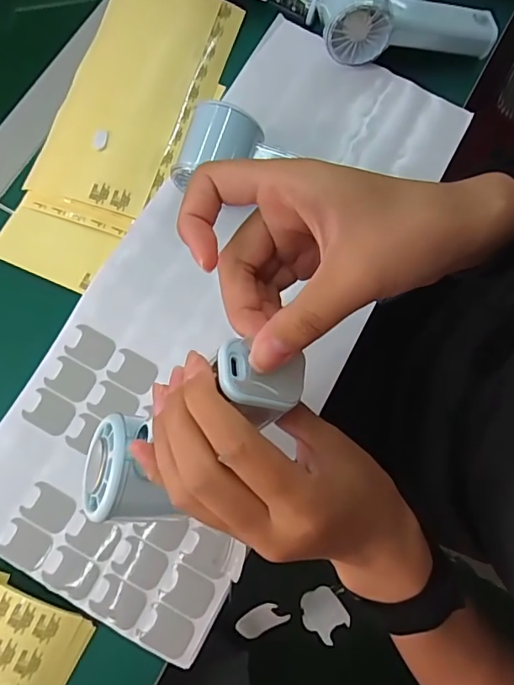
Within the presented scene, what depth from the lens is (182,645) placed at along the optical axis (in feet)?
1.080

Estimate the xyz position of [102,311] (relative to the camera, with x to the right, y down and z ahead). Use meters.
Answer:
(-0.114, -0.025, 0.362)

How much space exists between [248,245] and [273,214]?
0.068 ft

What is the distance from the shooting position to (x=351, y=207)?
18.2 cm

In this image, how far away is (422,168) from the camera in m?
0.390

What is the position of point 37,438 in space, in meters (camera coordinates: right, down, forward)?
(-0.154, 0.066, 0.355)

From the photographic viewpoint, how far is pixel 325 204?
0.603 feet

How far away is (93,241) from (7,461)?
0.173 meters

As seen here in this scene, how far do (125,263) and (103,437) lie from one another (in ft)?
0.462

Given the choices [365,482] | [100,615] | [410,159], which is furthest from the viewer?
[410,159]

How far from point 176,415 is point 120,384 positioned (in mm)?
167

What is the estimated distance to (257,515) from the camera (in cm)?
19.8

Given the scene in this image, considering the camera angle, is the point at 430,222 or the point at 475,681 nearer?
the point at 430,222

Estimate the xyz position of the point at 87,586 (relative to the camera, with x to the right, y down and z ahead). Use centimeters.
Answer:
(-11.1, 16.1, 33.7)

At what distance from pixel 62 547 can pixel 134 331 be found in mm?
153

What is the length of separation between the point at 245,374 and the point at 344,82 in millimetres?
328

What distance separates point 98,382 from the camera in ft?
1.179

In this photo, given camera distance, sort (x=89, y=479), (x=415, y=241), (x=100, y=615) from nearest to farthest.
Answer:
(x=415, y=241) < (x=89, y=479) < (x=100, y=615)

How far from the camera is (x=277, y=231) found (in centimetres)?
20.8

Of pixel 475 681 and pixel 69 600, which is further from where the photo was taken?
pixel 69 600

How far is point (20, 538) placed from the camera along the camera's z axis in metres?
0.344

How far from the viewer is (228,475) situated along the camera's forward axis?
196 millimetres
